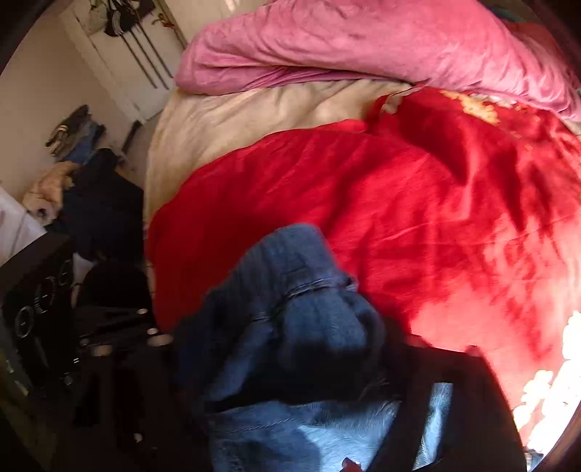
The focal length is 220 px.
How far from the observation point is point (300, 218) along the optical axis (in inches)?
5.77

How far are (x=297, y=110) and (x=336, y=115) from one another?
0.200 feet

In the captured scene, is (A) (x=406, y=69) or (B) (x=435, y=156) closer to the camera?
(B) (x=435, y=156)

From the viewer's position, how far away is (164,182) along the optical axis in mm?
263

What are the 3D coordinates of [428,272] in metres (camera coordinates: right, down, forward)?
(0.082, 0.019, 0.111)

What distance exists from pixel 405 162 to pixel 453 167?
41 mm

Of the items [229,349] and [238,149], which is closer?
[229,349]

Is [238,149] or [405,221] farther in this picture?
[238,149]

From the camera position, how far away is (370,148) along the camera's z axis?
0.142 meters

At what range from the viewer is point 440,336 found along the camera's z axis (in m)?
0.092

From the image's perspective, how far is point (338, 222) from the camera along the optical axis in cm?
13.7

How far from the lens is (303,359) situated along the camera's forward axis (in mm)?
76

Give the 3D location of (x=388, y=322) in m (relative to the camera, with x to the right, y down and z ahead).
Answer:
(0.042, 0.035, 0.083)

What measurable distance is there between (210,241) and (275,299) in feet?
0.337

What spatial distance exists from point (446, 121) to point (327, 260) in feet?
0.532

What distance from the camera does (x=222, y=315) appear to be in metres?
0.092

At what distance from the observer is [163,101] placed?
1.847 meters
